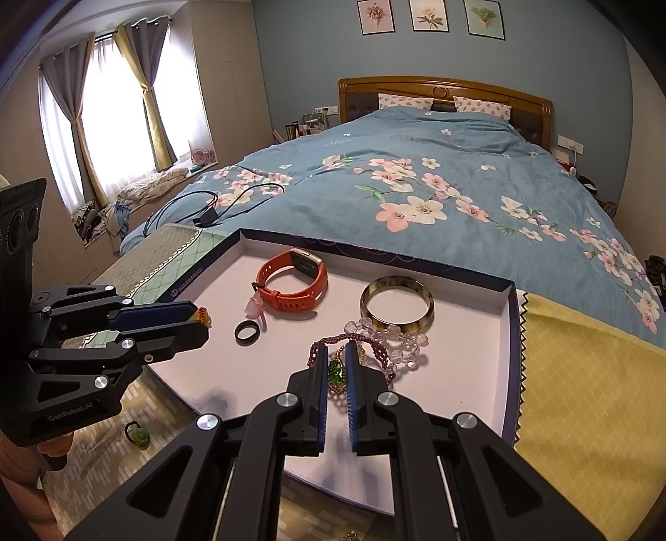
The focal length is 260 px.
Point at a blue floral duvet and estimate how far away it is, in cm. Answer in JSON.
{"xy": [452, 188], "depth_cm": 59.9}
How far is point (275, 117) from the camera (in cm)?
234.4
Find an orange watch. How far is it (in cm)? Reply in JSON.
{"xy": [301, 301], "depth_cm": 21.0}
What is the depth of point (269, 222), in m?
0.485
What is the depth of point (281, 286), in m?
0.248
